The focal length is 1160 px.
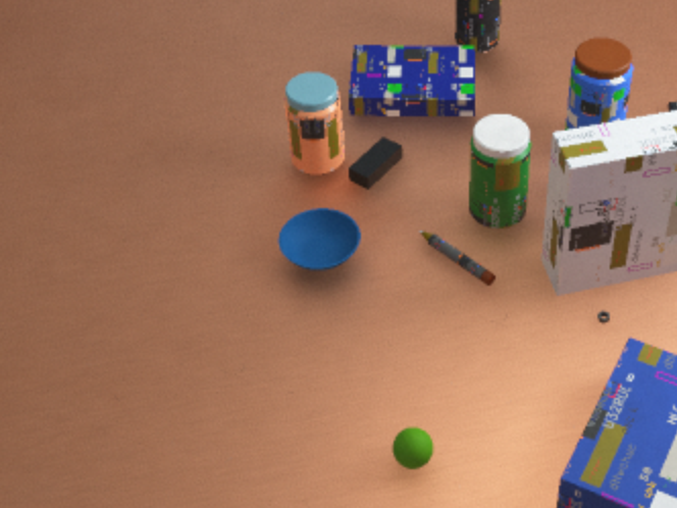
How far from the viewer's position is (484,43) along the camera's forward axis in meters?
1.68

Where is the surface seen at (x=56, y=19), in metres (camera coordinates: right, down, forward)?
(-0.431, -0.360, 1.811)

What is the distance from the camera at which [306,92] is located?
1464 millimetres

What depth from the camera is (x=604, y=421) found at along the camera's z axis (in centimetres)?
117.9

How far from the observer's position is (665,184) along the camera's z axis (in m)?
1.27

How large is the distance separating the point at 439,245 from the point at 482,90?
0.32 metres

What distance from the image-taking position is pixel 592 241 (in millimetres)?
1314

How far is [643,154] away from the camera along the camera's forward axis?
4.025 ft

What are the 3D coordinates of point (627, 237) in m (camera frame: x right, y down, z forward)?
(0.333, -0.018, 1.321)

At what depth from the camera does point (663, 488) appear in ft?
3.68

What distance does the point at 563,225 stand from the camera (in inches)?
50.62

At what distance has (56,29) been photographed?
1.79 meters

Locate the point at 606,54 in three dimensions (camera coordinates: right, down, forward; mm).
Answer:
(340, -254, 1447)
